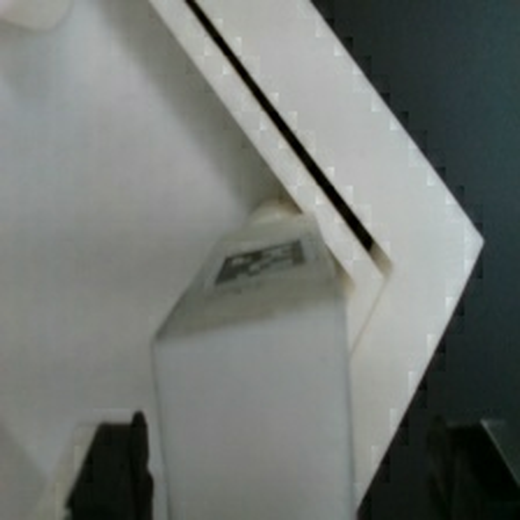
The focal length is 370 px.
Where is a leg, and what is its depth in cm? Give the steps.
Location: (261, 349)
Opposite edges: (157, 370), (347, 361)
Size in pixels = sqrt((347 - 157)**2 + (370 - 361)**2) = 190 px
Physical size ~ 3.0 cm
Depth = focal length * physical size / size in pixels = 370 * 3.0 / 190 = 5.8 cm
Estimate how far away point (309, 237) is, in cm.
9.4
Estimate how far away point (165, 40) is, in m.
0.142
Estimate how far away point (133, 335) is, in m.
0.154
